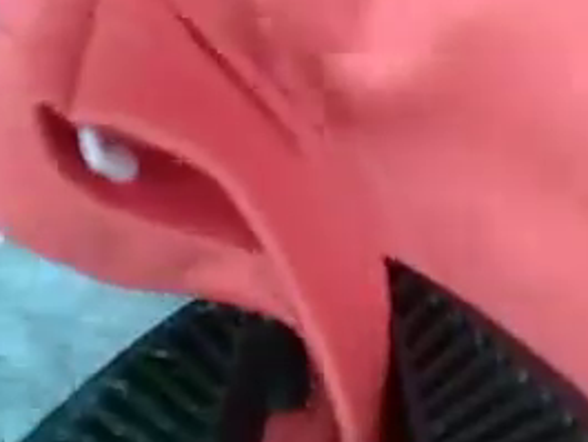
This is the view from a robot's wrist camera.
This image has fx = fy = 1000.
From the lens, the surface at (123, 327) is about 0.166 meters away.
From where the picture was taken, the surface at (276, 365) is about 0.124 meters away.
Comparing the surface at (533, 143) and the surface at (555, 387), the more distant object is the surface at (533, 143).
Out of the surface at (36, 278) and the surface at (280, 356), the one further from the camera is the surface at (36, 278).
